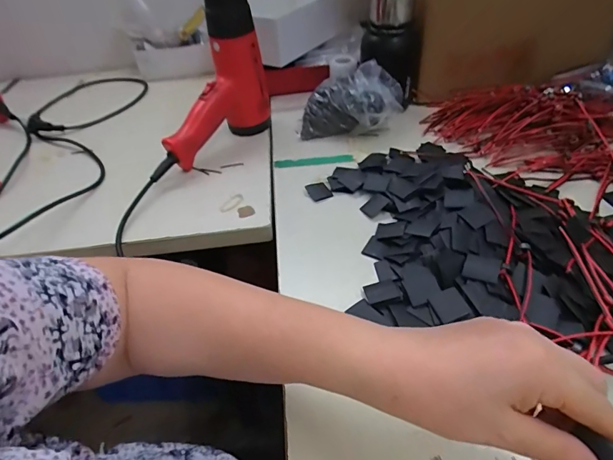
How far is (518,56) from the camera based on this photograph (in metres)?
0.626

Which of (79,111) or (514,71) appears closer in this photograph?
(514,71)

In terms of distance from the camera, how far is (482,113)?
23.50 inches

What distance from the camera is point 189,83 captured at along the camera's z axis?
0.861 meters

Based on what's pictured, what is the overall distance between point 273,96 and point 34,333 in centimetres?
60.3

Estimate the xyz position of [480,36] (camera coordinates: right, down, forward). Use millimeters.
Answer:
(262, -292, 618)

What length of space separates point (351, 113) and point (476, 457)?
0.456 meters

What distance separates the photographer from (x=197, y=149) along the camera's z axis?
59.9 centimetres

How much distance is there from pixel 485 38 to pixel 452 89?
0.084 metres

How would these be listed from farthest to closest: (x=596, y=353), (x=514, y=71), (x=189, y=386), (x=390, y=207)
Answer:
1. (x=189, y=386)
2. (x=514, y=71)
3. (x=390, y=207)
4. (x=596, y=353)

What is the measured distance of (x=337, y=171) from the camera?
1.821ft

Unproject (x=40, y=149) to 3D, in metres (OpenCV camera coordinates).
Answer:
(-0.446, -0.135, 0.687)

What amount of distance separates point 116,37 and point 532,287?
3.033 feet

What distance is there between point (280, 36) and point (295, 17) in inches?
2.16

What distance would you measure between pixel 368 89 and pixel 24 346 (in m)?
0.538

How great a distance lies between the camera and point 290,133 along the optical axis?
0.665 meters

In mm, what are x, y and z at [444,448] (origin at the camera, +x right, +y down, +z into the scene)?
(101, 160, 300)

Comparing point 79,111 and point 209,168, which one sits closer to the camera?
point 209,168

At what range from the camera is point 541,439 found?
21.3 centimetres

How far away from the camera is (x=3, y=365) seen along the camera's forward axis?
20.6 centimetres

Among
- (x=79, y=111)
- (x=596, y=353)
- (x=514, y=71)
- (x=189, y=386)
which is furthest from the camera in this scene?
(x=189, y=386)

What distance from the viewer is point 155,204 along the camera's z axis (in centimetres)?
54.7
